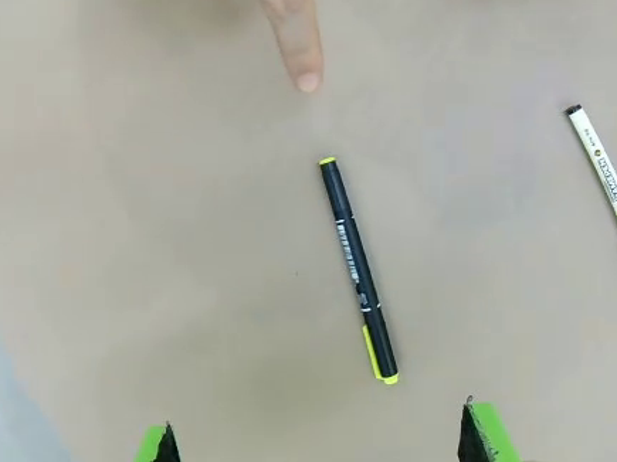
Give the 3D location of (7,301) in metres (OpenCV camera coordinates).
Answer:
(-0.200, 0.044, 0.300)

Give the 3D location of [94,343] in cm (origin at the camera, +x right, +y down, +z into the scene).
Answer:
(-13.5, 7.0, 30.0)

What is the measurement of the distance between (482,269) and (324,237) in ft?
0.31

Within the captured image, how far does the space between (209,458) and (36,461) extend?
132.3cm

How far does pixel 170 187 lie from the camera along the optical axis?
28.9cm

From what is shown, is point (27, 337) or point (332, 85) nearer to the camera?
point (332, 85)

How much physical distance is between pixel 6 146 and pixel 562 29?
35.6 cm

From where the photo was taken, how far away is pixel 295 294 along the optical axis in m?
0.29

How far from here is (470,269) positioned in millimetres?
289

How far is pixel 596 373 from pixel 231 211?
10.04 inches

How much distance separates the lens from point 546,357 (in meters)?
0.29

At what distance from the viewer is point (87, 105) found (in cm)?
28.6

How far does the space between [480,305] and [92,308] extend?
0.24 metres

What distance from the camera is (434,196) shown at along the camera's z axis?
286 mm

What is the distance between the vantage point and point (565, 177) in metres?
0.28

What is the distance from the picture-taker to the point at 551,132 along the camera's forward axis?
0.918ft

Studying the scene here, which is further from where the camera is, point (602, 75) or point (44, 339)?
point (44, 339)

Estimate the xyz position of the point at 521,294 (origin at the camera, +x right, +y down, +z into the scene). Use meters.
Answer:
(0.128, 0.036, 0.290)

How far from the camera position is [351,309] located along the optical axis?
29.4 cm

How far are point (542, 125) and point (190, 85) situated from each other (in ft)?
0.68
